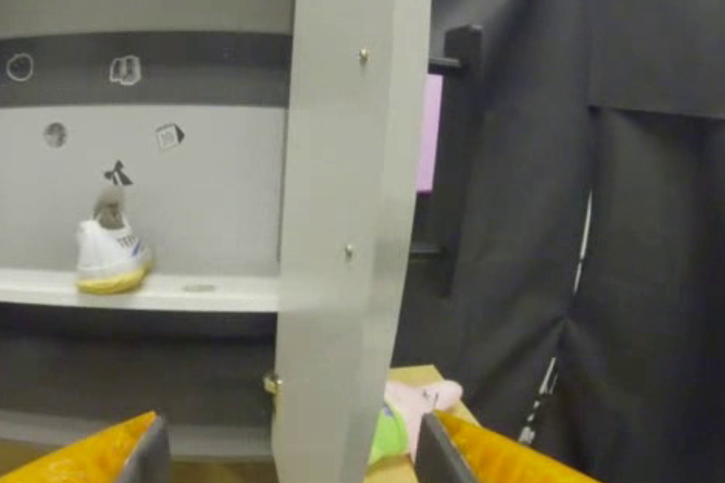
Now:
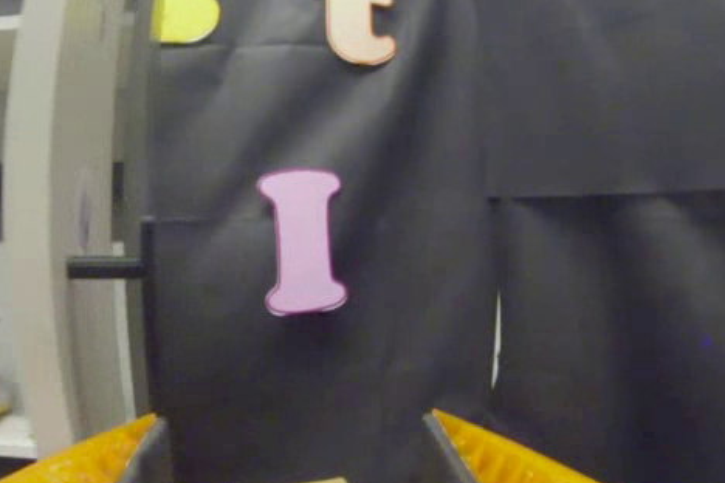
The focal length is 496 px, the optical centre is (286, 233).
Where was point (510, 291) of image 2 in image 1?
[601, 198]
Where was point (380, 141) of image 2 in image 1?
[494, 41]
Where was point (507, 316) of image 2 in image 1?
[596, 222]
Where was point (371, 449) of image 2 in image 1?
[458, 340]
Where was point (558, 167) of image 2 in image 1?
[657, 87]
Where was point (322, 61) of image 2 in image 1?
out of view
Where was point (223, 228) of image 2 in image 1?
hidden
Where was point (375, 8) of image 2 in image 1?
out of view
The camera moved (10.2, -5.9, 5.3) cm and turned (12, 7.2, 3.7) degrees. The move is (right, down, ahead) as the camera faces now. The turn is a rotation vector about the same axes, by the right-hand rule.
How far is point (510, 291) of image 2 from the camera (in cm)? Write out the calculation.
Match in image 1: (601, 198)
Lens distortion: too large to triangulate
Estimated depth ≈ 96.4 cm
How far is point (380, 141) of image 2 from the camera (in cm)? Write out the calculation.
Match in image 1: (494, 41)
Lens distortion: too large to triangulate
Estimated depth ≈ 94.8 cm
